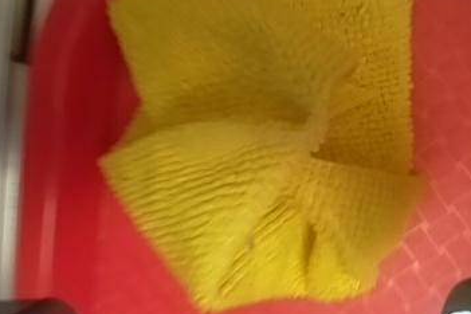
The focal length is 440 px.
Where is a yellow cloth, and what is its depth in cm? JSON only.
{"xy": [260, 164], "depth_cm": 9.2}
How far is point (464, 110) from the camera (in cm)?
12.1
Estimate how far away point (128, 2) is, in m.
0.111
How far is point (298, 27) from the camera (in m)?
0.094
